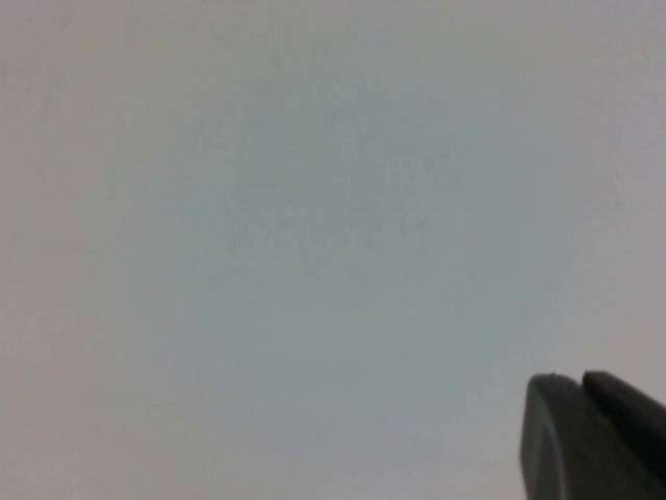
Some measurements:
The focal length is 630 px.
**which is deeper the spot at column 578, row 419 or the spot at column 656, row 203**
The spot at column 656, row 203.

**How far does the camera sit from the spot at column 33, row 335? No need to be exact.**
~439 mm.

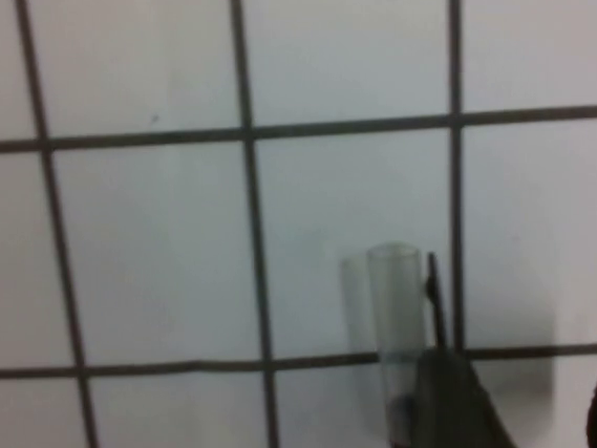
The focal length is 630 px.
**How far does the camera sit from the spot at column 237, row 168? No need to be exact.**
~183 mm.

